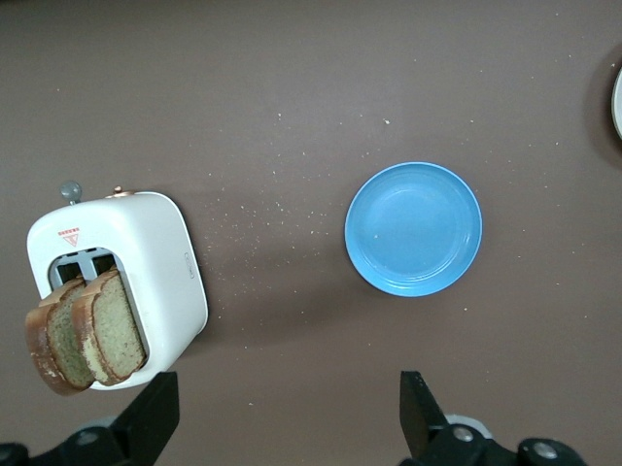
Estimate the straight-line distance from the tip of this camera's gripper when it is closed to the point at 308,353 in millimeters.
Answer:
455

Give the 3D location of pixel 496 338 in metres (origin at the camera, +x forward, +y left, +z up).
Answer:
(0.596, -0.289, -0.161)

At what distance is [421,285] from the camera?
1.859 feet

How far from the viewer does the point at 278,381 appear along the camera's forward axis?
0.610m

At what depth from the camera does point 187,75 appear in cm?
53.1

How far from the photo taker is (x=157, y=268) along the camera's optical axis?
17.46 inches

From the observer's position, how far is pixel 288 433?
0.626 meters

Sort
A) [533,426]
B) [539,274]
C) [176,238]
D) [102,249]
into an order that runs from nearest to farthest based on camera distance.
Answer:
[102,249]
[176,238]
[539,274]
[533,426]

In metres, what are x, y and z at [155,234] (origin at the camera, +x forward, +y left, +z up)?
(0.460, 0.194, 0.003)

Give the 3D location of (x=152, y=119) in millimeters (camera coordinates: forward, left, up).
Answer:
(542, 235, 170)

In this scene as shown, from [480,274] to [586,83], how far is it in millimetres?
310

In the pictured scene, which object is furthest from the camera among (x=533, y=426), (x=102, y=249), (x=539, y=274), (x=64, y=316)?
(x=533, y=426)

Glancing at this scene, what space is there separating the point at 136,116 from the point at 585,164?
660 millimetres

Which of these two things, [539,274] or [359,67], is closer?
[359,67]

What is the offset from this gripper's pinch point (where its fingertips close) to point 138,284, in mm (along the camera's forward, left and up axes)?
(254, 186, 9)

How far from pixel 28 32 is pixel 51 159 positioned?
0.174 metres

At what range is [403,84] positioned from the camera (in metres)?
0.533

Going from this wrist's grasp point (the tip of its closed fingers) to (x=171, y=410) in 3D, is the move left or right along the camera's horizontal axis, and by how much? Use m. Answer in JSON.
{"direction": "left", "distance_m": 0.045}

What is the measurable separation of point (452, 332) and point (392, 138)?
0.317 meters

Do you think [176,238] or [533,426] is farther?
[533,426]

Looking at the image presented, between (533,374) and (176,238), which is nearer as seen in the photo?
(176,238)

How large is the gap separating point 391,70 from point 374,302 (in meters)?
0.343

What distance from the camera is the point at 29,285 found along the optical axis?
58.6cm

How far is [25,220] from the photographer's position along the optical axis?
1.863 feet

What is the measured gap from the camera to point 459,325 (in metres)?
0.592

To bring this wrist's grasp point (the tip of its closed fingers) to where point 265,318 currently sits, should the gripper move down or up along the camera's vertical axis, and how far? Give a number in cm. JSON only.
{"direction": "down", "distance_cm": 6.7}

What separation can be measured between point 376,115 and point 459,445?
1.643 feet
